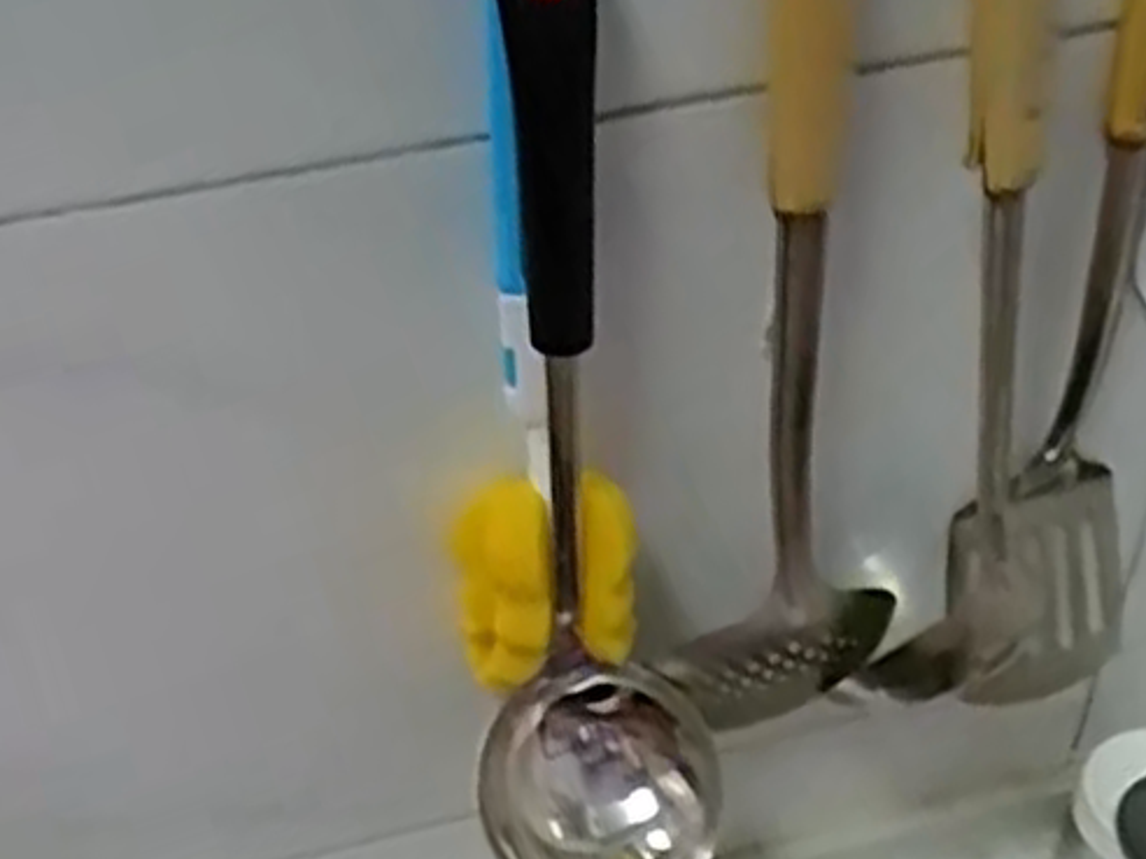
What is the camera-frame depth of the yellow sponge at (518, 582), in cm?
50.2
